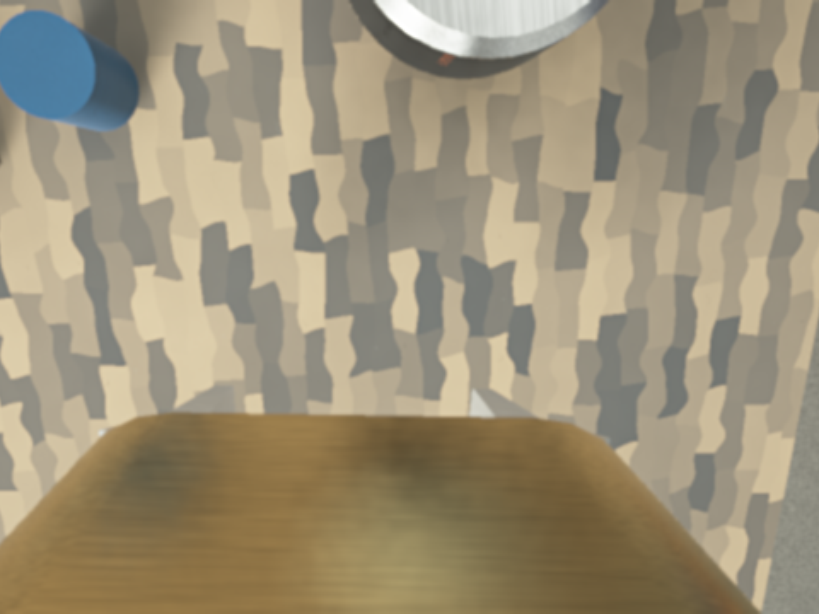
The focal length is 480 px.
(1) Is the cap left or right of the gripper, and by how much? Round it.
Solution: Best guess: 8 cm left.
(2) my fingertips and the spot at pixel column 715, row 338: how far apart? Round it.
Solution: Distance is 15 cm.
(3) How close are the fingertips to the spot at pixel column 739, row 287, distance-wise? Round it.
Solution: About 15 cm.
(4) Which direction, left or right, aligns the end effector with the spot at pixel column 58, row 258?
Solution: The answer is left.
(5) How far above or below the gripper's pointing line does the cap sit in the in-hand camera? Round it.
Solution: Around 9 cm up, I think.
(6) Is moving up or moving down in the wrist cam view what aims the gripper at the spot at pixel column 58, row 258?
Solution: Looks like up.
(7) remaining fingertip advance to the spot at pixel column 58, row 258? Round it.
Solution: About 4 cm, forward only.
